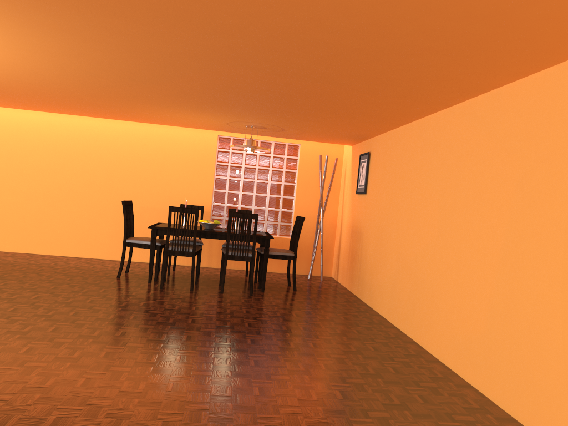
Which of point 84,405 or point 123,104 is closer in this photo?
point 84,405

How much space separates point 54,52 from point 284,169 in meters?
3.78

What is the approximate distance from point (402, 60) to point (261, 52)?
725 millimetres

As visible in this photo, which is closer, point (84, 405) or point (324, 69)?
point (84, 405)

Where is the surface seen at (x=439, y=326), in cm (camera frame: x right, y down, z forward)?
(104, 76, 329)

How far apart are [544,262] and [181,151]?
4846 millimetres

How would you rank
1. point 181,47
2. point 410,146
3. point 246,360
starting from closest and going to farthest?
point 181,47 < point 246,360 < point 410,146

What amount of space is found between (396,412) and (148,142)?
4.88 meters

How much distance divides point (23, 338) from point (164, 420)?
1.35 meters

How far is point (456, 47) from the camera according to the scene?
2.22 m

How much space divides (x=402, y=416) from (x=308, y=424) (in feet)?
1.59

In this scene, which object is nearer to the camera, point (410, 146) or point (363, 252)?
point (410, 146)

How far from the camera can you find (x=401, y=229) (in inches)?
164

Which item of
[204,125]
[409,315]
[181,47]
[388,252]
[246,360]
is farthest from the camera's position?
[204,125]

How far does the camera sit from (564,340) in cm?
211

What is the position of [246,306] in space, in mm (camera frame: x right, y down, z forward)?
(-328, 819, 4309)

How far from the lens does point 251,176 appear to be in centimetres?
643

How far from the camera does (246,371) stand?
269 cm

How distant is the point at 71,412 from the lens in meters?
2.02

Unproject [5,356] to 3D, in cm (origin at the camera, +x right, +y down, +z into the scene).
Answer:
(-146, 75, 258)

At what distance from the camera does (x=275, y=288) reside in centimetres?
535

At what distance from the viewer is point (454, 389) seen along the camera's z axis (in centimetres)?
272

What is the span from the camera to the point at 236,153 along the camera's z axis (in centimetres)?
639
